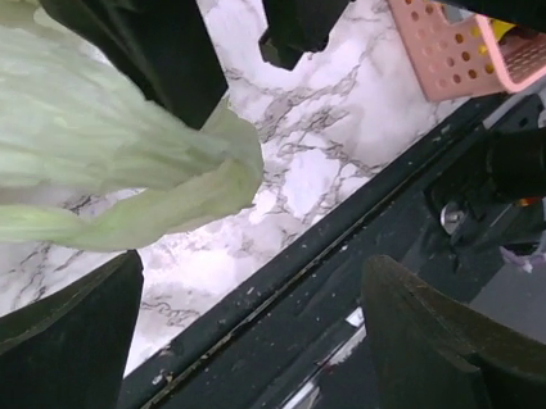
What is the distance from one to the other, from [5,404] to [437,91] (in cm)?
41.6

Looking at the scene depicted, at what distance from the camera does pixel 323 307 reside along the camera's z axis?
14.78 inches

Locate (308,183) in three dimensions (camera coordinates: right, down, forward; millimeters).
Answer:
(27, -15, 374)

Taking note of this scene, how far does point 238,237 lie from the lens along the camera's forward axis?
34.2cm

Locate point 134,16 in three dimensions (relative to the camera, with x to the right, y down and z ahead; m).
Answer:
(-0.030, -0.040, 0.107)

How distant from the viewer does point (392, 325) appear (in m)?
0.112

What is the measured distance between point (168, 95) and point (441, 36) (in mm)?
325

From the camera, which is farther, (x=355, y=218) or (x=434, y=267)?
(x=434, y=267)

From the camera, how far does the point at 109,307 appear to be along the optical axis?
117 millimetres

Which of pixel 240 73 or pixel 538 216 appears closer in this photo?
pixel 240 73

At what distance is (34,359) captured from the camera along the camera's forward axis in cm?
8.1

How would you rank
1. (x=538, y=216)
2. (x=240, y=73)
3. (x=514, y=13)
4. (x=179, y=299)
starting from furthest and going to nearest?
(x=538, y=216), (x=240, y=73), (x=179, y=299), (x=514, y=13)

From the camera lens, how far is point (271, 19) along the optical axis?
12.4 centimetres

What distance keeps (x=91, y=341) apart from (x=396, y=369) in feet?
0.216

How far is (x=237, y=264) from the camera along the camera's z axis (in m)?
0.341

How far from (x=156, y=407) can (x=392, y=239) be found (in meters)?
0.222

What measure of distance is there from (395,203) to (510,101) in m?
0.195

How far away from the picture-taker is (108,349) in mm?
116

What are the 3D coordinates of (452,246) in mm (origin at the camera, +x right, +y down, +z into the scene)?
(160, 38, 446)

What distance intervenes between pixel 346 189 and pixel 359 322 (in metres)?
0.105

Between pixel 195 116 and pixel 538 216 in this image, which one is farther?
pixel 538 216

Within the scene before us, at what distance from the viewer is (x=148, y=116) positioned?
123 mm

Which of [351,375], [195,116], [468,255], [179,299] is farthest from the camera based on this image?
[468,255]
